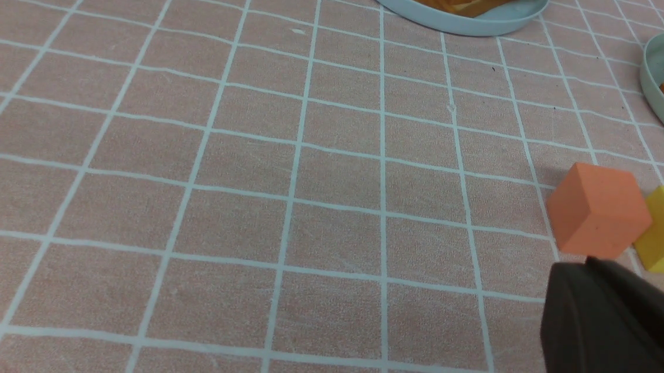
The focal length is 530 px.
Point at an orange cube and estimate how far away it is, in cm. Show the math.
Position in the image: (598, 209)
Opposite edges: (547, 203), (651, 220)
Size in pixels = √((651 − 547)² + (220 − 203)²) = 105 px
Real size ≈ 5.2 cm
Depth = focal length × real size ÷ size in pixels = 530 × 5.2 ÷ 105 = 26.2 cm
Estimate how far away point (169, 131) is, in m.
0.269
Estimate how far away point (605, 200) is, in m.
0.261
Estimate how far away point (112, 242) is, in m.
0.221
